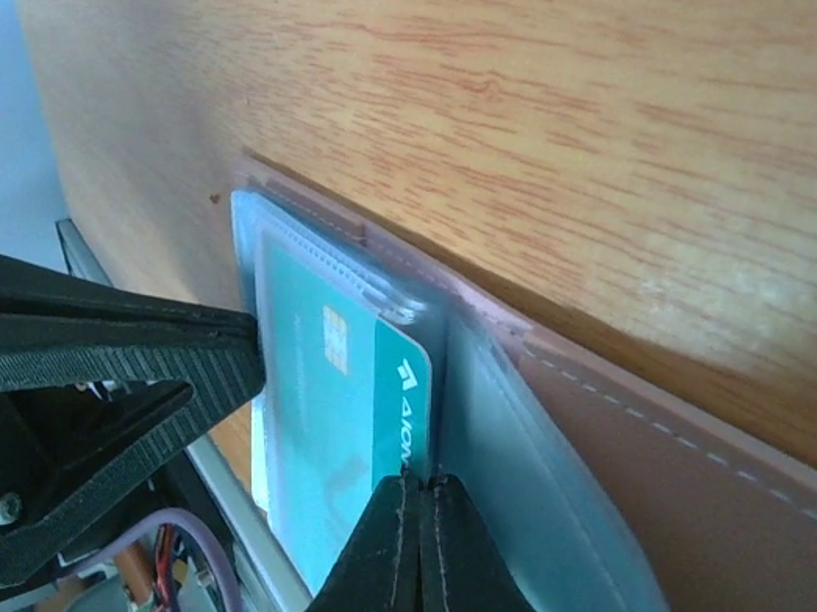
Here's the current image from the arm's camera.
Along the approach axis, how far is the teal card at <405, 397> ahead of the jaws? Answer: Estimated 0.8 centimetres.
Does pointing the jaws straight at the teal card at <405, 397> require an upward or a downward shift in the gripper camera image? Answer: Up in the wrist-cam view.
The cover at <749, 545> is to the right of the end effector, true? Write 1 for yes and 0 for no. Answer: 1
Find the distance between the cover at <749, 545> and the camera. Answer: Looks like 6.2 centimetres.
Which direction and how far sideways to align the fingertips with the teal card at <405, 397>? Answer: It comes to 0.2 centimetres to the left.
